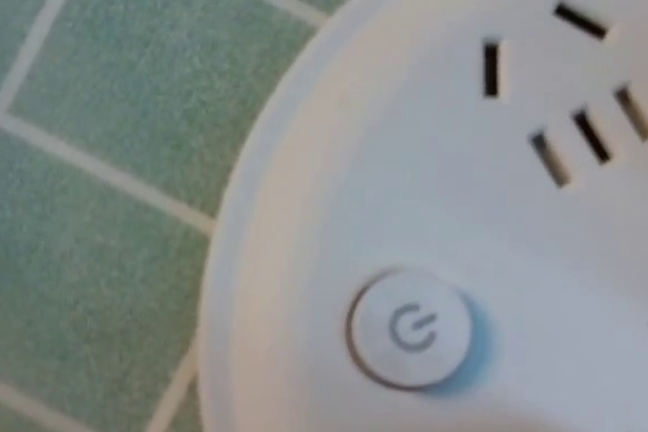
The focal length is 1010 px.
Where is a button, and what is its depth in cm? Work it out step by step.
Position in the image: (408, 324)
Opposite edges: (353, 310), (468, 348)
Apparent size = √((468 - 353)² + (348 - 310)²) = 121 px
Physical size ≈ 1.5 cm
Distance from the camera = focal length · physical size / apparent size = 1010 · 1.5 / 121 = 12.5 cm
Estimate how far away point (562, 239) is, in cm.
13.2
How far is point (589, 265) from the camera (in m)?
0.132
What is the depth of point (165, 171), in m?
0.162
